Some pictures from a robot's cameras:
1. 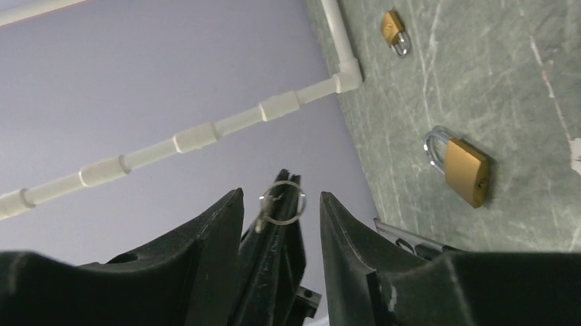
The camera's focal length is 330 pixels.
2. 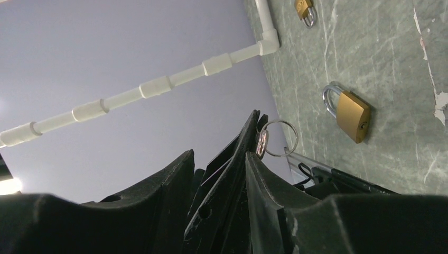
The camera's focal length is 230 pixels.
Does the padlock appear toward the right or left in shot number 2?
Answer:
Right
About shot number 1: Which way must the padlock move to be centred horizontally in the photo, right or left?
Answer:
Left
